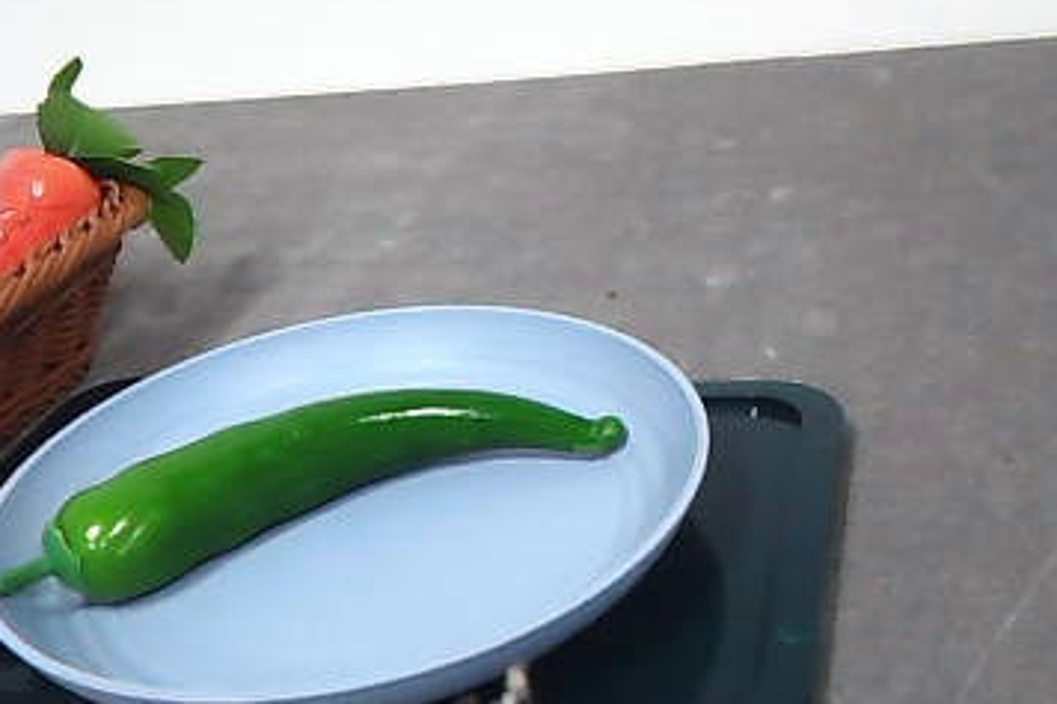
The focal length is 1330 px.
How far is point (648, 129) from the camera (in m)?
0.641
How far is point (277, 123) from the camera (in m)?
0.737
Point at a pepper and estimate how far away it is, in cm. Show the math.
Location: (129, 536)
Endpoints: (38, 555), (538, 403)
Apparent size = √((538 − 38)² + (555 − 403)²) = 523 px
Real size ≈ 14.5 cm
Depth = focal length × real size ÷ apparent size = 1330 × 14.5 ÷ 523 = 36.9 cm
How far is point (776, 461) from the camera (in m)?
0.384
